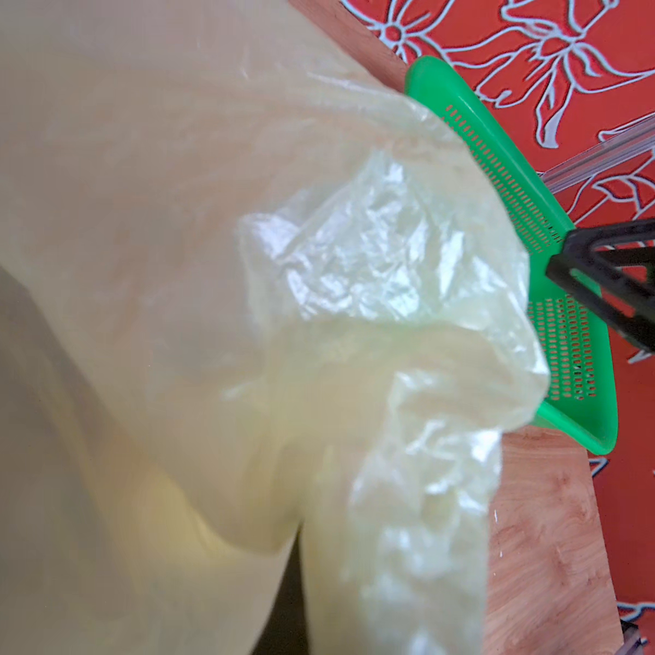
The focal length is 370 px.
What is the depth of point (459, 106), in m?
0.350
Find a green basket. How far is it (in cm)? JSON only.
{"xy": [579, 408], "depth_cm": 41.6}
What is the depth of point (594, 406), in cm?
40.6
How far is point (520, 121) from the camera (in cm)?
60.9
